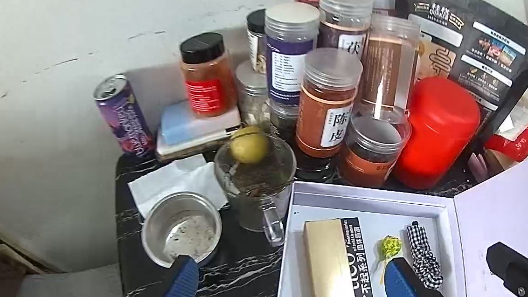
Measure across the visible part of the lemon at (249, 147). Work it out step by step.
Real size ≈ 5.5 cm
Edge pixels: (236, 131), (261, 160)
Apparent size = √((261 - 236)² + (160 - 131)²) = 38 px
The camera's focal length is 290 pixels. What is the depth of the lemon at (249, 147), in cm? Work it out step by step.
Distance = focal length × real size / apparent size = 290 × 5.5 / 38 = 42.0 cm
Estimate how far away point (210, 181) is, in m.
0.38
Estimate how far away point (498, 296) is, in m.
0.23
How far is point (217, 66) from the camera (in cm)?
34.0
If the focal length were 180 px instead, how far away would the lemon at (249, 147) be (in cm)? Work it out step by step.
Distance = focal length × real size / apparent size = 180 × 5.5 / 38 = 26.1 cm
